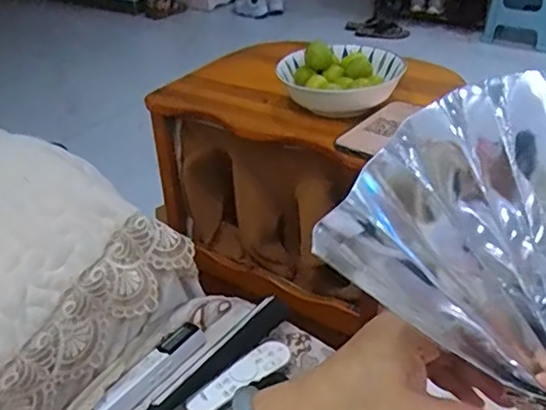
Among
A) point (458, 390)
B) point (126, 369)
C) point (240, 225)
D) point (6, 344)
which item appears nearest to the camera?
point (458, 390)

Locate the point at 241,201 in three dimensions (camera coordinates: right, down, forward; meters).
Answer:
(-0.054, -0.006, 0.961)

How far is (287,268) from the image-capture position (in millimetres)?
957

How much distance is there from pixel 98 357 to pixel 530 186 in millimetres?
493

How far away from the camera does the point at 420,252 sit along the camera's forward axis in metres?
0.321

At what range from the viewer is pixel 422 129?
311 millimetres

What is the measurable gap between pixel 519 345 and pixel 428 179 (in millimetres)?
119

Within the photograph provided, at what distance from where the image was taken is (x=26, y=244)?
591mm

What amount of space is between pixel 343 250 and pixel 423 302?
65 mm

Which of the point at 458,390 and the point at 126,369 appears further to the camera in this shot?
the point at 126,369

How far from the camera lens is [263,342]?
27.76 inches

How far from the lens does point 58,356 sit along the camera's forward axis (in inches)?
23.43

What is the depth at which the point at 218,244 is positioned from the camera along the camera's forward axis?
1018mm

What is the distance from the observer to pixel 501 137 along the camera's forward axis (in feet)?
1.103

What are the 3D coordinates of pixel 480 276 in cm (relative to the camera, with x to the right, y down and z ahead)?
(12.1, 4.2, 33.5)

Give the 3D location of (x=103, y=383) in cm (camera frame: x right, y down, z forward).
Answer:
(-19.3, 20.2, 65.1)

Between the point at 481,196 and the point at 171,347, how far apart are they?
0.472 meters

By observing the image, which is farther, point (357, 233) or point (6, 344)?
point (6, 344)

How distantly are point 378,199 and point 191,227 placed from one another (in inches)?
30.89

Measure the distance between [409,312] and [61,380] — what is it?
429mm

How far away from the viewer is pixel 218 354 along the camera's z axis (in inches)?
26.49

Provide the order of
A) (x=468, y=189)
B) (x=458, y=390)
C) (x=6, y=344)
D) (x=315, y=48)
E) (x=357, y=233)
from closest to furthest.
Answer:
1. (x=357, y=233)
2. (x=468, y=189)
3. (x=458, y=390)
4. (x=6, y=344)
5. (x=315, y=48)

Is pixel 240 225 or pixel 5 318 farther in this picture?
pixel 240 225
